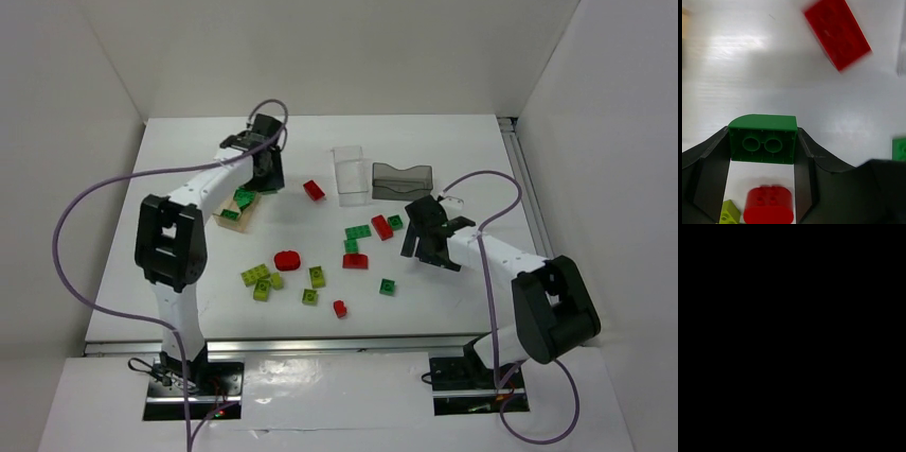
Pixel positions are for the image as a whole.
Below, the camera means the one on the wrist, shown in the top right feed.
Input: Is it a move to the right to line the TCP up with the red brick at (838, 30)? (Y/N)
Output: Y
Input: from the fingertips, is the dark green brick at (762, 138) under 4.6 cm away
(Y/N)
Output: Y
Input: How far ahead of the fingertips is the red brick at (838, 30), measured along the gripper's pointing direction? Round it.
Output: 7 cm forward.
